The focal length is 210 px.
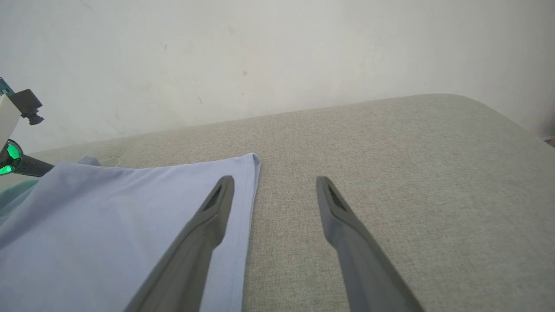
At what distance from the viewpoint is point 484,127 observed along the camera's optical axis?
29.7cm

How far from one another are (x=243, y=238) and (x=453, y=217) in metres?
0.198

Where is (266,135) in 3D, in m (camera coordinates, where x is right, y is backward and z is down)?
(-0.016, -0.345, -0.032)

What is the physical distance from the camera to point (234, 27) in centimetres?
43.4

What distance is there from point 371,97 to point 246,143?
1.301 feet

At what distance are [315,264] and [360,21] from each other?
469 millimetres

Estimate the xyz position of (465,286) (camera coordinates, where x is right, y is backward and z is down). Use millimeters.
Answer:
(144, -155, 99)

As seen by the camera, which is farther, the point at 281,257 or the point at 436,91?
the point at 436,91

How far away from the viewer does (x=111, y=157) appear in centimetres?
35.5

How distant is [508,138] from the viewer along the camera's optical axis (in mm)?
270

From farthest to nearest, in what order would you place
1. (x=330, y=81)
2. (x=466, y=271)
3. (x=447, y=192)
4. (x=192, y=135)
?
(x=330, y=81)
(x=192, y=135)
(x=447, y=192)
(x=466, y=271)

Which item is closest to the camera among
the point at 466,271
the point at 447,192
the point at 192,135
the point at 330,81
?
the point at 466,271

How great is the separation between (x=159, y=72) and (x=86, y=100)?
0.744ft

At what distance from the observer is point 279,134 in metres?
0.343

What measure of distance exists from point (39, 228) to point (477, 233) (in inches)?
18.64

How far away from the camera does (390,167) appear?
0.254 meters

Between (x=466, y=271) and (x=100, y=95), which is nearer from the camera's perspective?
(x=466, y=271)

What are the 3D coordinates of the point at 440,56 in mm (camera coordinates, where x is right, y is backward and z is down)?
(387, -490, -232)

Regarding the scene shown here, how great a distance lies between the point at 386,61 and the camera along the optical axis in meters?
0.497

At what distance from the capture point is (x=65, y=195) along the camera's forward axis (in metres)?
0.277

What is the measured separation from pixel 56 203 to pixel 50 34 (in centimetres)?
40.0

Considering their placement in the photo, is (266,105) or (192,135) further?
(266,105)

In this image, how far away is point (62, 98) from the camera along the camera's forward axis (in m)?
0.529
